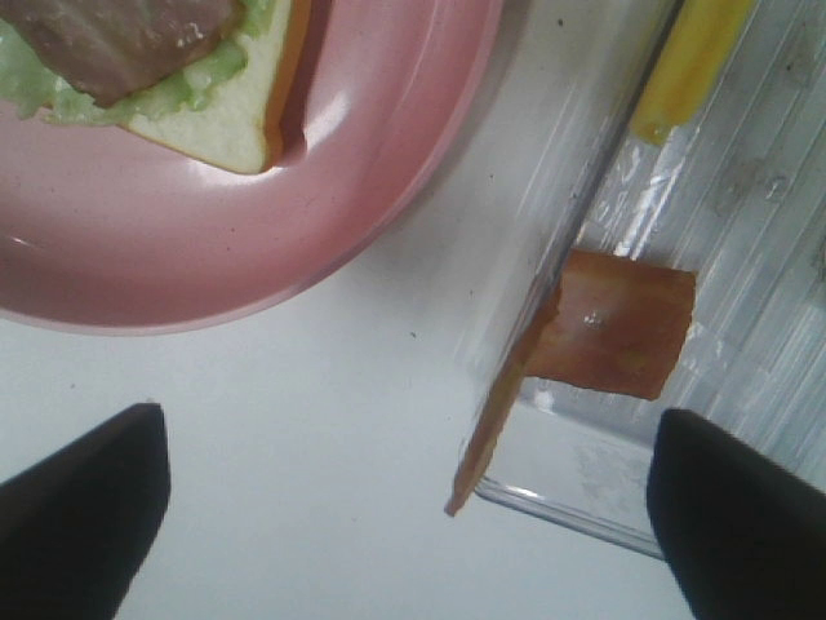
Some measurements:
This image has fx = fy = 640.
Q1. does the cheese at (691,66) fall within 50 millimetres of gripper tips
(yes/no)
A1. No.

